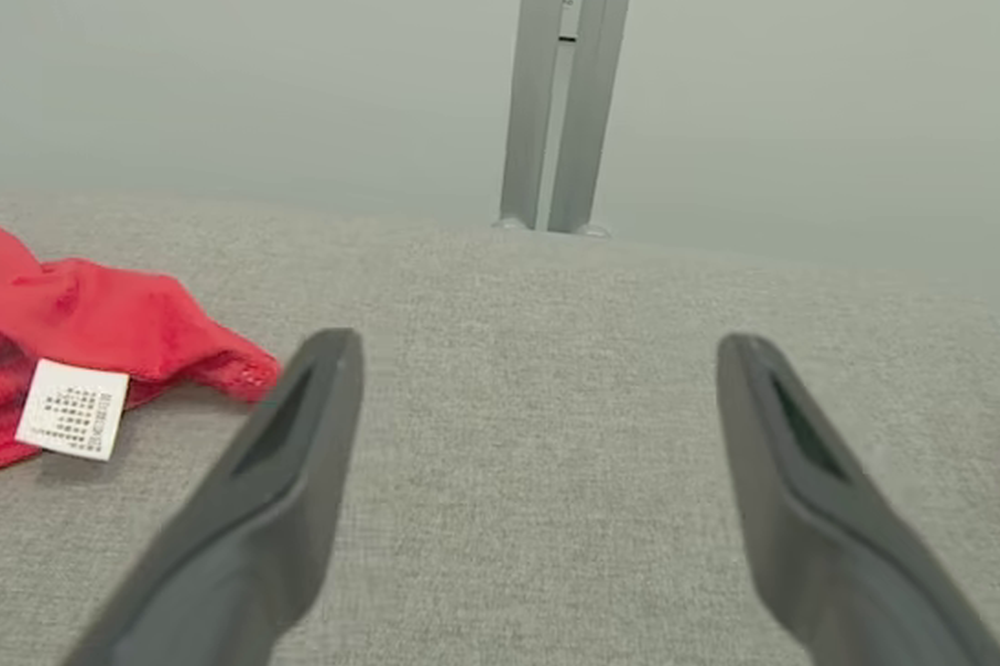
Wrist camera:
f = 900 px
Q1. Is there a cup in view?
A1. No, there is no cup in view.

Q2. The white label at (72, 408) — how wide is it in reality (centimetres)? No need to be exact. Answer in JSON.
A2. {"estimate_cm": 3}

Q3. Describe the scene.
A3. Two dark gripper fingers reach in over a grey, fabric-like surface. A piece of red cloth with a printed tag lies at the left, partly out of frame. Behind the surface is a plain pale backdrop with an upright metal post.

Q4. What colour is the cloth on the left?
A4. The cloth on the left is red.

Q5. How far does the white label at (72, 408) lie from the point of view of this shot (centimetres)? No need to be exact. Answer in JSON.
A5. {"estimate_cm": 27}

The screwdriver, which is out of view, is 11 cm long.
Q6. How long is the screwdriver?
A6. The screwdriver is 11 cm long.

